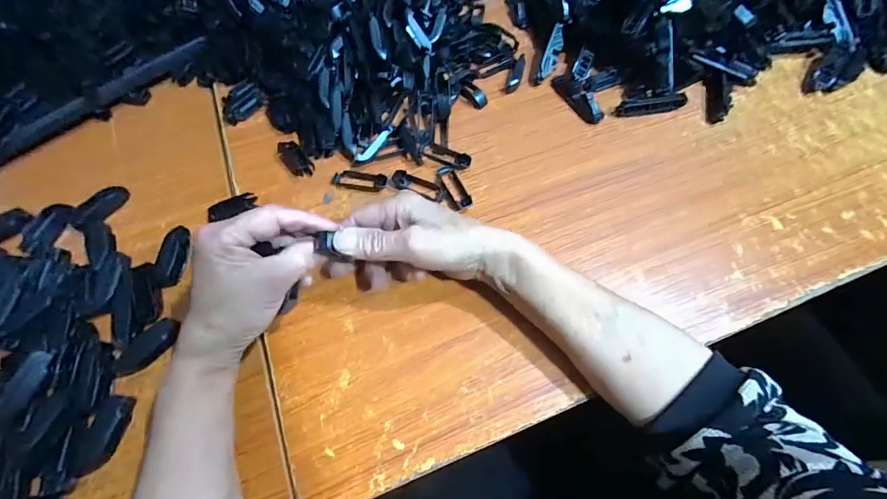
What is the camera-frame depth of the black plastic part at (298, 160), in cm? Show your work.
Edge pixels: (282, 141), (307, 176)
Physical size across the view: about 4.5 cm
Apparent size = sqrt((307 - 282)^2 + (176 - 141)^2) = 43 px
Focal length: about 390 px
Depth = focal length * physical size / apparent size = 390 * 4.5 / 43 = 40.8 cm
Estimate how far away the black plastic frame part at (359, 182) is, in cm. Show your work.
Edge pixels: (332, 178), (387, 184)
Physical size across the view: about 5.7 cm
Apparent size = sqrt((387 - 332)^2 + (184 - 178)^2) = 55 px
Depth = focal length * physical size / apparent size = 390 * 5.7 / 55 = 40.4 cm
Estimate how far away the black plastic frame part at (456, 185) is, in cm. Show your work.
Edge pixels: (441, 167), (465, 209)
Physical size across the view: about 4.9 cm
Apparent size = sqrt((465 - 441)^2 + (209 - 167)^2) = 48 px
Depth = focal length * physical size / apparent size = 390 * 4.9 / 48 = 39.8 cm
